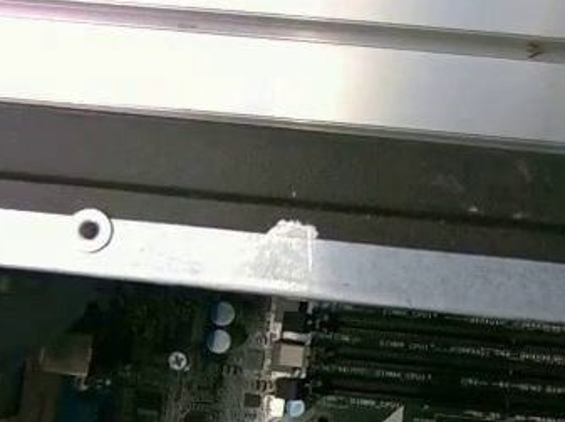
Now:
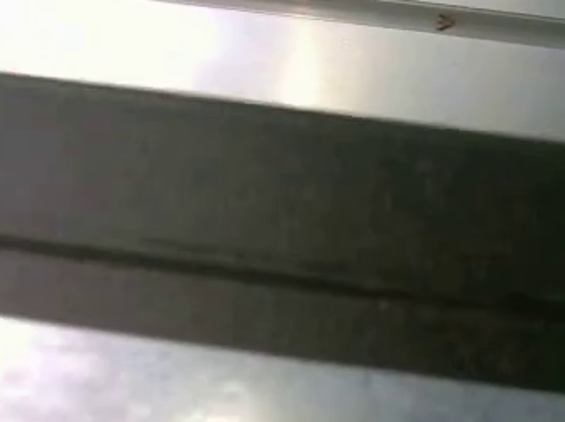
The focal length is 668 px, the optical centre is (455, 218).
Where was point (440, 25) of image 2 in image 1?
[530, 53]
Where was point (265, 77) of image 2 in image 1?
[386, 103]
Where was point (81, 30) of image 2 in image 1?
[227, 68]
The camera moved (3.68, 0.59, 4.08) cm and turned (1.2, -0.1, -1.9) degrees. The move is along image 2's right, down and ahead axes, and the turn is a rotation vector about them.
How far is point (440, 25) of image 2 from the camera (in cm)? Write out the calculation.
Match in image 1: (530, 53)
Lens distortion: small
Without the rotation = (530, 53) rotated by (-1.2, 0.1, 1.9) degrees = (536, 70)
Shift in x = 536 - 440 = 96 px
Pixels from centre = 536 - 455 = 81 px
Depth = (focal length · move right - pixels from centre · move ahead) / shift = (668 · 3.68 - 81 · 4.08) / 96 = (2458.24 - 330.48) / 96 = 2127.76 / 96 = 22.2 cm
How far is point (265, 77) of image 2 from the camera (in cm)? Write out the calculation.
Match in image 1: (386, 103)
Lens distortion: small
Without the rotation = (386, 103) rotated by (-1.2, 0.1, 1.9) degrees = (391, 115)
Shift in x = 391 - 265 = 126 px
Pixels from centre = 391 - 455 = -64 px
Depth = (focal length · move right - pixels from centre · move ahead) / shift = (668 · 3.68 - (-64) · 4.08) / 126 = (2458.24 - (-261.12)) / 126 = 2719.36 / 126 = 21.6 cm
